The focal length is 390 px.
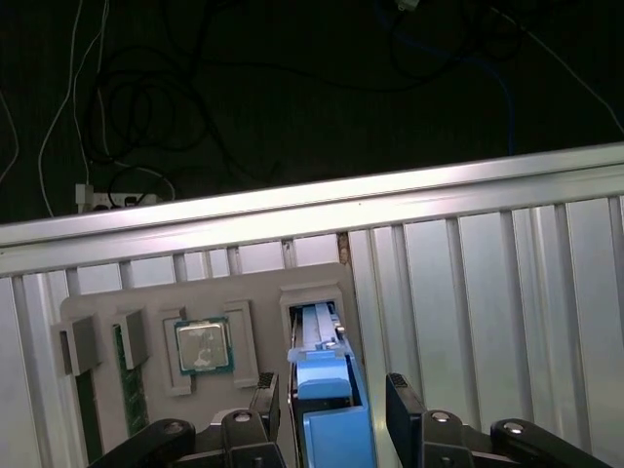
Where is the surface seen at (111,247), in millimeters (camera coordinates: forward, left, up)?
(279, 146, -6)

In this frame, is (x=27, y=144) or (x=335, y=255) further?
(x=27, y=144)

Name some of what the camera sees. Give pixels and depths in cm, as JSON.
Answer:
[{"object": "memory stick", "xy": [129, 390], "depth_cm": 25.4}, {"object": "slatted table", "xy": [487, 283], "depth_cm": 28.1}, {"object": "disk", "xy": [333, 428], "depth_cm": 12.1}, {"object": "grey tray", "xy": [98, 317], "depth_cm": 27.1}, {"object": "processor", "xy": [204, 346], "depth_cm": 26.1}]

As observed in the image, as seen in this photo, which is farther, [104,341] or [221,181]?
[221,181]

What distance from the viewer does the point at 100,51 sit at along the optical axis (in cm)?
110.0

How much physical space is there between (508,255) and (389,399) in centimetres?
18.6

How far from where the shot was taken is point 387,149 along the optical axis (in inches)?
43.23

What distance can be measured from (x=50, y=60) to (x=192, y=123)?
460mm

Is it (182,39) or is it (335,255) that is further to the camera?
(182,39)

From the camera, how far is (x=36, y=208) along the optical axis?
1121 mm

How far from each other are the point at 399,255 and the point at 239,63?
99.2 centimetres

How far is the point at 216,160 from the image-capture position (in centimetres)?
110.1

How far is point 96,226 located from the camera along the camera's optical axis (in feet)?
0.911

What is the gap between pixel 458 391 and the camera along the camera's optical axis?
28.3 cm

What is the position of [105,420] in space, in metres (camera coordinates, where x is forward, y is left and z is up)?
(0.274, 0.148, -0.130)

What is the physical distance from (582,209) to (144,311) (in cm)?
32.4

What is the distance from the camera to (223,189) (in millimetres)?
1101

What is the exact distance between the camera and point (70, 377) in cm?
27.1
